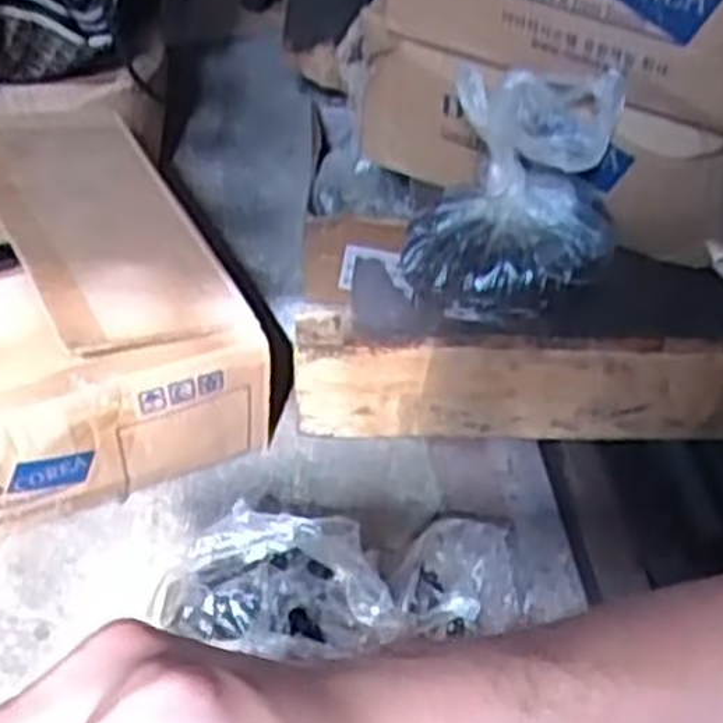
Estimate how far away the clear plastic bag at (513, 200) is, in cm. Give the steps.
Edge pixels: (474, 65), (474, 321)
True size: about 17.7 cm
Apparent size = 321 - 65 = 256 px
Focal length: about 1080 px
Depth = focal length * true size / apparent size = 1080 * 17.7 / 256 = 74.7 cm
